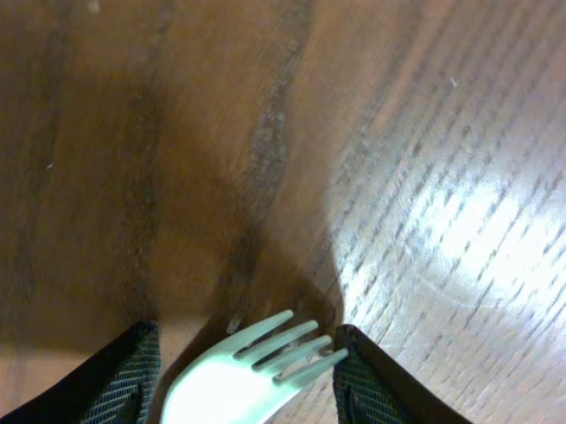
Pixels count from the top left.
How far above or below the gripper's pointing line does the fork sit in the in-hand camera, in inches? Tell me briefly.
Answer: Should be 0.4 inches down.
